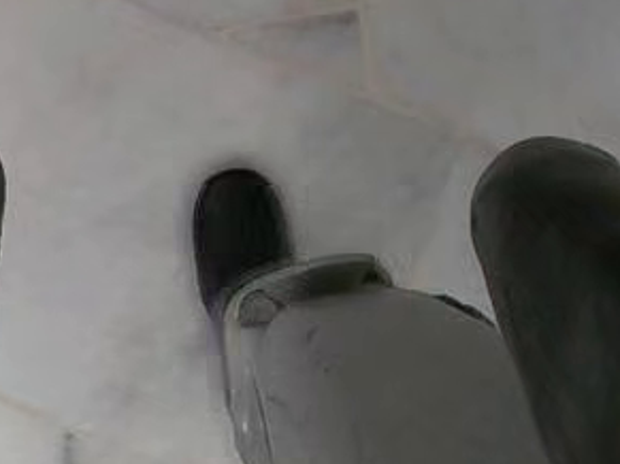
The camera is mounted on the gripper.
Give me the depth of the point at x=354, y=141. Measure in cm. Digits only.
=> 64.5
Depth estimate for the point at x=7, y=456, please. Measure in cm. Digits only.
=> 64.1
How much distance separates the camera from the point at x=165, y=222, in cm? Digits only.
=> 63.2
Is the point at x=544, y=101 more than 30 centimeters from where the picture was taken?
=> yep
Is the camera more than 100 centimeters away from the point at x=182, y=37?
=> nope
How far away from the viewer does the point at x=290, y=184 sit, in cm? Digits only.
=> 64.1
